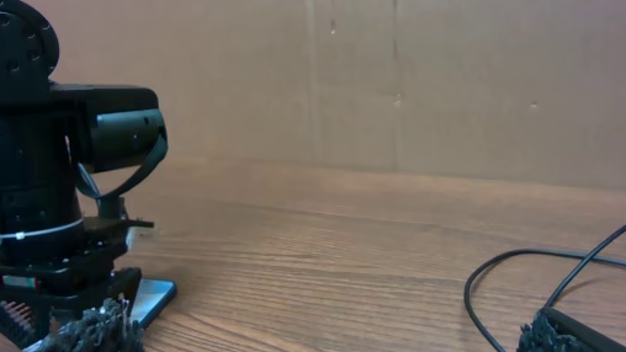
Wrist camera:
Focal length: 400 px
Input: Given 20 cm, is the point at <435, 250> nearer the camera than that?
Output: No.
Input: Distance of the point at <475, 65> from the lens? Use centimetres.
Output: 53.6 cm, roughly.
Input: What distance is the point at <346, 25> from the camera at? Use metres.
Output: The camera is 0.592 m from the point at <346, 25>.
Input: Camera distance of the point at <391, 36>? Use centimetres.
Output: Estimated at 57.0 cm.
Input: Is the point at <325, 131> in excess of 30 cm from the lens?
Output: Yes.
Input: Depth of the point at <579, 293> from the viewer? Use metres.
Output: It's 0.349 m away.
